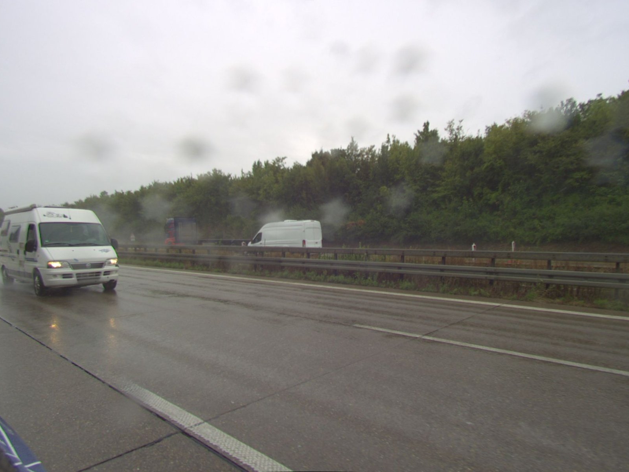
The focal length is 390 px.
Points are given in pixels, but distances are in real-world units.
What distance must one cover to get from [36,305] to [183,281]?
18.5 ft

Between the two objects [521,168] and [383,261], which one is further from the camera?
[521,168]

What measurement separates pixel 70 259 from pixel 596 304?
14.1 m

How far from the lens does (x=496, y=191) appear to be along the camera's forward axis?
36.4 metres

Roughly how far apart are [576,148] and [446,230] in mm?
11882

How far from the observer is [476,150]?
1457 inches

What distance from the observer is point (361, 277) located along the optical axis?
13.0m

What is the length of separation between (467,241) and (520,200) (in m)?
5.48

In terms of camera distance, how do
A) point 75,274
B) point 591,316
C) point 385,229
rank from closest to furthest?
point 591,316, point 75,274, point 385,229

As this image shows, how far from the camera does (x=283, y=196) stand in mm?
54215

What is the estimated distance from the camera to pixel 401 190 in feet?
148

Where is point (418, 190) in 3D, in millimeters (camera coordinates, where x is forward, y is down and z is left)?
(39451, -4416, -10396)

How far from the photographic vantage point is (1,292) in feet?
39.2

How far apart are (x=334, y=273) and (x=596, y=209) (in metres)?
26.4

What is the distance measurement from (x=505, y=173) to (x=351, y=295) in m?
30.0

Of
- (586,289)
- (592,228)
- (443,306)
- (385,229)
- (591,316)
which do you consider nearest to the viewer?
(591,316)

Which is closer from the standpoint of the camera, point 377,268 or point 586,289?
point 586,289

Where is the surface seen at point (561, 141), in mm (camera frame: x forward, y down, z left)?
(31936, -7460, -20029)

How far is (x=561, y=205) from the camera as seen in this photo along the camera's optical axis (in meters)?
32.2

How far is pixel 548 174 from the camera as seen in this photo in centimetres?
3302

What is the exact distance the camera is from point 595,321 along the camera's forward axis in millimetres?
8570

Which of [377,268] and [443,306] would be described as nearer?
[443,306]

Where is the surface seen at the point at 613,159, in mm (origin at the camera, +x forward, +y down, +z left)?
(31861, -5984, -24178)
